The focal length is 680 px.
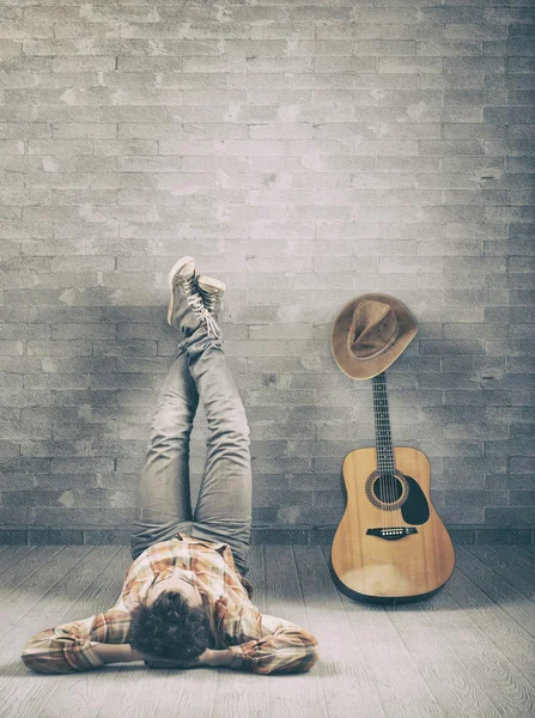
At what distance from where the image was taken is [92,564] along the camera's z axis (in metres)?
2.91

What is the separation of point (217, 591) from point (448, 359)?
1.87 m

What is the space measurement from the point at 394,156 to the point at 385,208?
256 millimetres

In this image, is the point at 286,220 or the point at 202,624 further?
the point at 286,220

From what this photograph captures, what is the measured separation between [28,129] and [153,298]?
3.31ft

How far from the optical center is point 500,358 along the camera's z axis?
10.8ft

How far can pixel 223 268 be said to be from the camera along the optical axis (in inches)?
128

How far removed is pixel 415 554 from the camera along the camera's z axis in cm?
248

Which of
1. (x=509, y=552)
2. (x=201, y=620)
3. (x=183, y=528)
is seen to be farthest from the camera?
(x=509, y=552)

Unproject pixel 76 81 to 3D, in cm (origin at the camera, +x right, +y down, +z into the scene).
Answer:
(-92, -133, 327)

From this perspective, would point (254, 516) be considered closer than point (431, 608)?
No

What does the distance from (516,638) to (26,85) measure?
3.12 m

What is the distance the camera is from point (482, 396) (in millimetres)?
3281

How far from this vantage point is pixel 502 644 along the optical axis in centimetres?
203

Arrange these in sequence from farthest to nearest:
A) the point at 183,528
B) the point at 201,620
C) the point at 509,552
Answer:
the point at 509,552, the point at 183,528, the point at 201,620

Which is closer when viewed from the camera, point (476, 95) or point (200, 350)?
point (200, 350)

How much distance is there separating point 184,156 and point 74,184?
21.5 inches

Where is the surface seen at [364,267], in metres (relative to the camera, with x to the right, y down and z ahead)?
(0.47, -0.44, 3.28)

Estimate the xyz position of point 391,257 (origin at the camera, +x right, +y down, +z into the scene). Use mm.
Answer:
(599, -487, 3277)

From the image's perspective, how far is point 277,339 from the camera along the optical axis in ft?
10.7

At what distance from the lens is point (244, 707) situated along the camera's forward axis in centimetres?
164

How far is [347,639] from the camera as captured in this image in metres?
2.08

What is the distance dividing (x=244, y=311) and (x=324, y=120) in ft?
3.27
